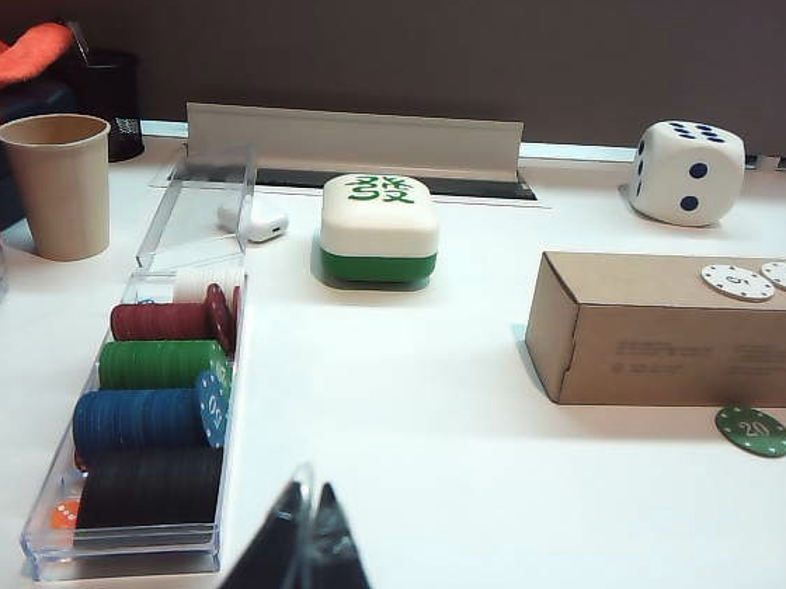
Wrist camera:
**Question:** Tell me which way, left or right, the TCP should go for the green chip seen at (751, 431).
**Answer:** right

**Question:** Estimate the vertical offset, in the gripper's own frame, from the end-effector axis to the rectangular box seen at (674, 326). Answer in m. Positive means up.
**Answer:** -0.123

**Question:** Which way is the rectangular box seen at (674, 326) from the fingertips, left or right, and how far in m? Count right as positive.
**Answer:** 0.172

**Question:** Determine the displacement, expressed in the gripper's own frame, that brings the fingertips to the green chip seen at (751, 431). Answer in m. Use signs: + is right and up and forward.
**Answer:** 0.219, -0.179, 0.200

